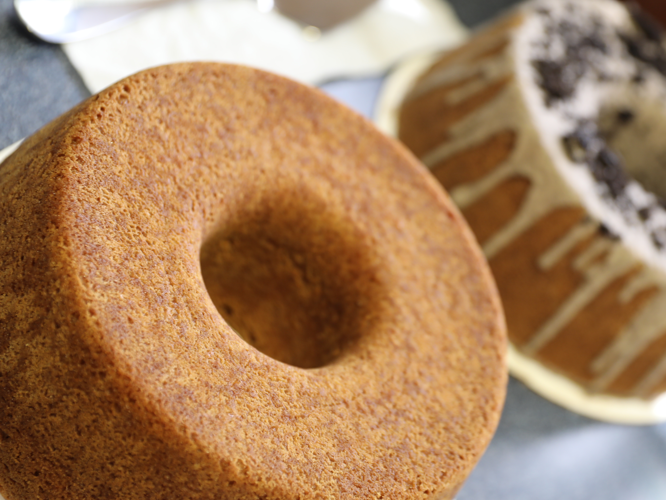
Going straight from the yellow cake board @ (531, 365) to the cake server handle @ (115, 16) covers 306 mm.
